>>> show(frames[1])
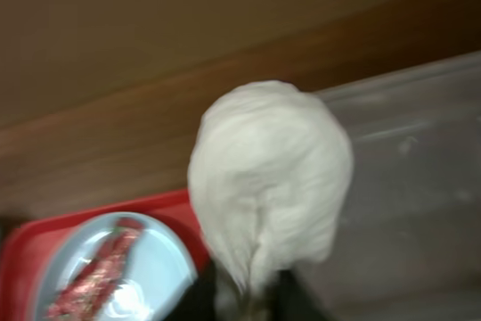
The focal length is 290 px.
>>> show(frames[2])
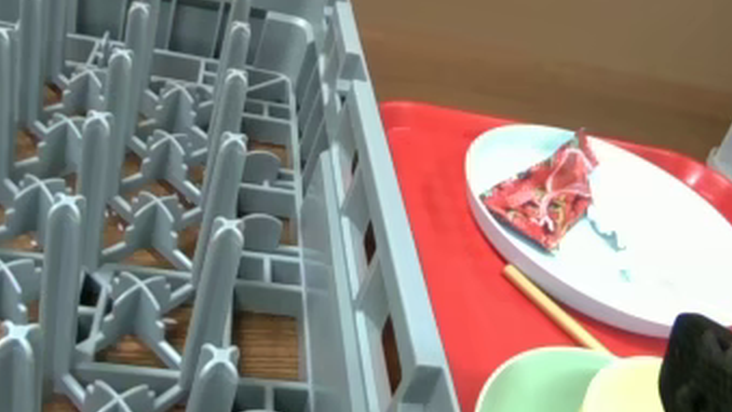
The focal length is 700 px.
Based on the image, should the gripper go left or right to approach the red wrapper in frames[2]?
right

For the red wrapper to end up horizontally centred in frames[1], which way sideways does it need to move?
right

